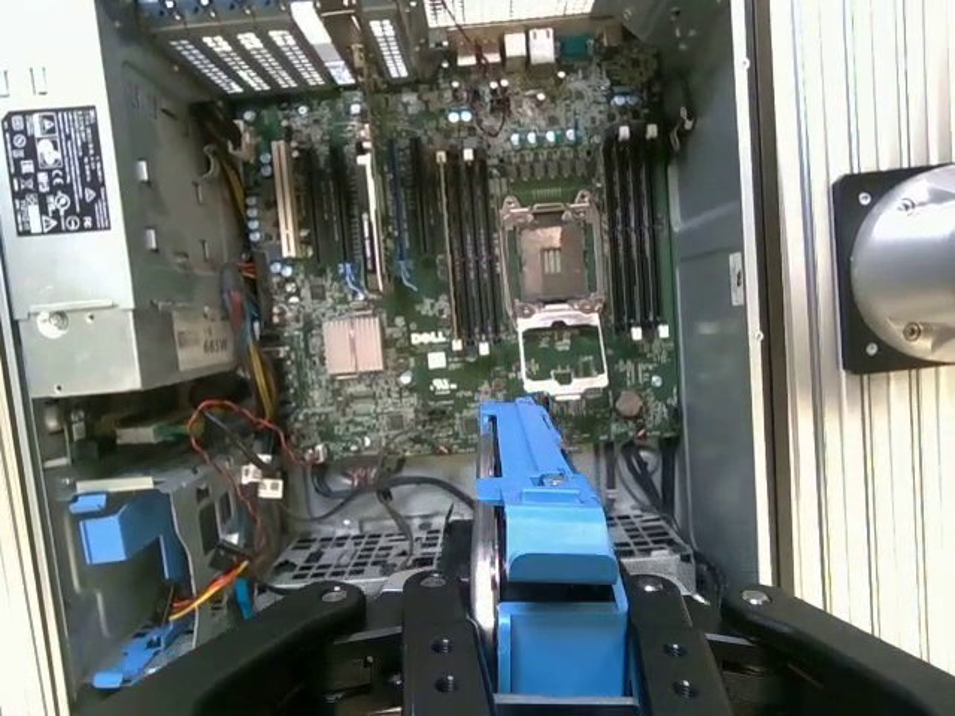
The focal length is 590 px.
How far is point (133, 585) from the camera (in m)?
0.39
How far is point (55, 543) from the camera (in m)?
0.34
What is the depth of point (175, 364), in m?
0.36
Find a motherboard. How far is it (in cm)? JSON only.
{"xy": [458, 234], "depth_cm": 45.4}
